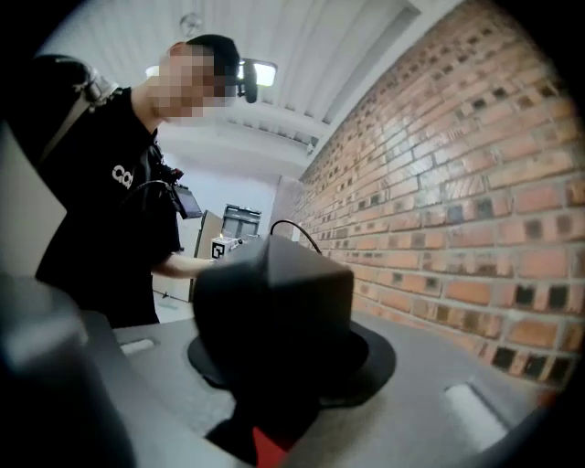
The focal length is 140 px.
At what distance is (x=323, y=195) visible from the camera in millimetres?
1066

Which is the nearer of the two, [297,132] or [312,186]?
[312,186]

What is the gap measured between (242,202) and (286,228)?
3.31 meters

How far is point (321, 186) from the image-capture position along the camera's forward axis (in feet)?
3.74

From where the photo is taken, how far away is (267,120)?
1379 mm

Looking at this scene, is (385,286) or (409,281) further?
(385,286)

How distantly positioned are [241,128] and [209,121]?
521mm

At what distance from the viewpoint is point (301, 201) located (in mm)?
1687

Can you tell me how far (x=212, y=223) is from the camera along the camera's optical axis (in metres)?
2.64

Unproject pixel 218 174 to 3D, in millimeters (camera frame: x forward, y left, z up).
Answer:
(4515, 2784, 2273)

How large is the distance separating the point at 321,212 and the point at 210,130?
1.96 metres

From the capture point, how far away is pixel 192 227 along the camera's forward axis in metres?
2.20

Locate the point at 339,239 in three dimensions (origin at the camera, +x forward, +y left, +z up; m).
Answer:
(0.728, -0.247, -0.025)

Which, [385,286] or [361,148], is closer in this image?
[385,286]

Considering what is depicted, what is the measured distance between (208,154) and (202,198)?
3318 millimetres

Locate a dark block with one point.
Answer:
(272,312)

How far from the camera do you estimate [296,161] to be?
179.1 centimetres

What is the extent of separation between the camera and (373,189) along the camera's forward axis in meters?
0.54
